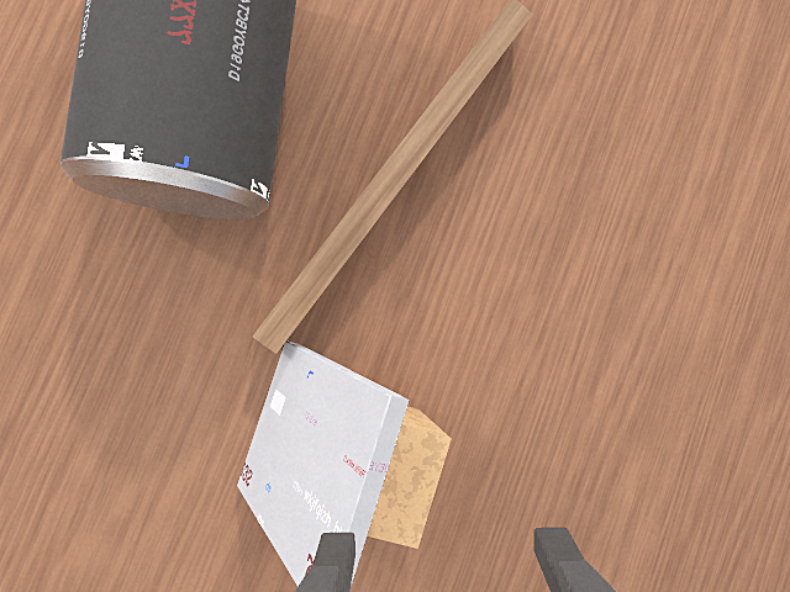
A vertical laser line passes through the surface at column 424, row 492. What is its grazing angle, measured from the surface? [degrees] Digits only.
90
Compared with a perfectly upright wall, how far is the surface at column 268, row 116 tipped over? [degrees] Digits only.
21
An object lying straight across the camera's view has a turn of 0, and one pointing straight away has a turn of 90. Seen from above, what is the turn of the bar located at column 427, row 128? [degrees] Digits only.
53
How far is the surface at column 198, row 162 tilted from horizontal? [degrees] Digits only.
26
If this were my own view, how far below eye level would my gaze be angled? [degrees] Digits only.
80
